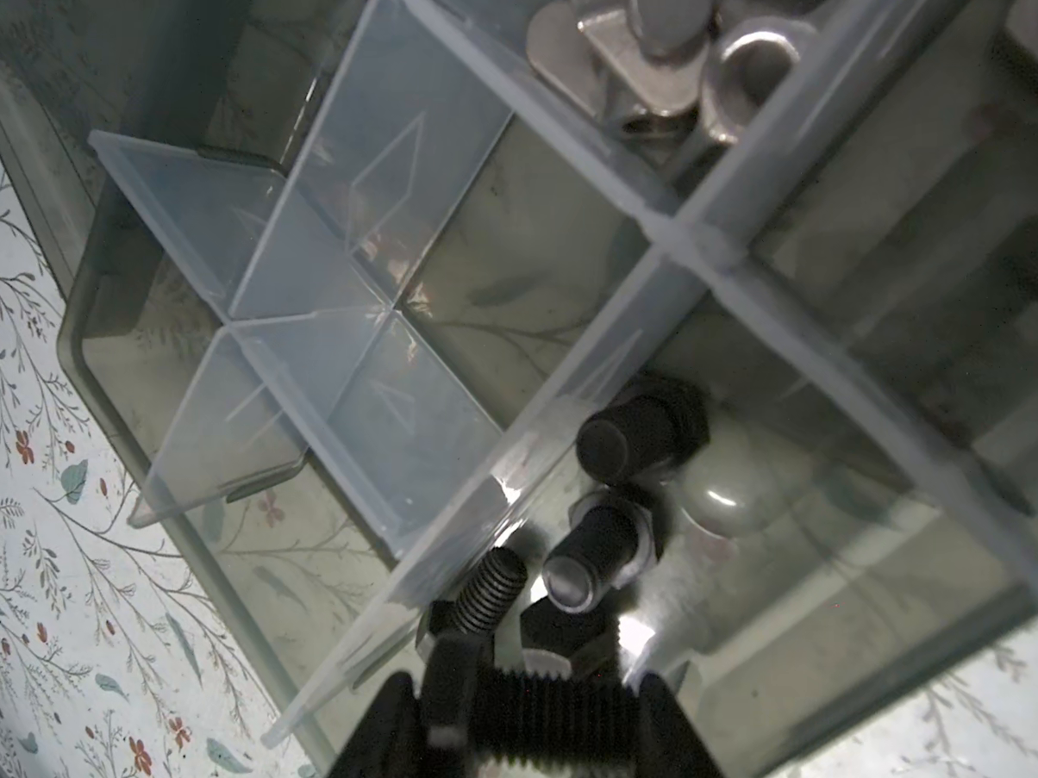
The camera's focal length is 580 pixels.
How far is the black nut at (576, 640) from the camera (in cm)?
14.4
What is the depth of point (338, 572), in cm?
20.7
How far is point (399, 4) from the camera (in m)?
0.098
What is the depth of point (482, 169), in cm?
15.6
